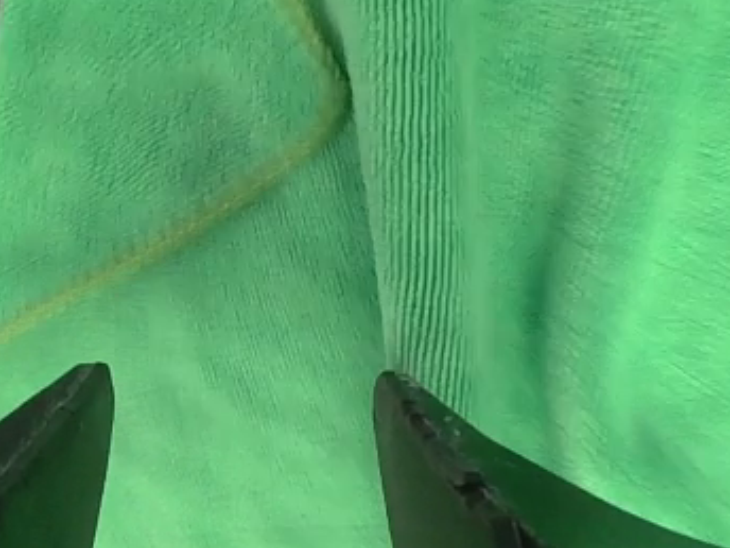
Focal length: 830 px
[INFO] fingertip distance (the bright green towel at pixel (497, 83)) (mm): 69
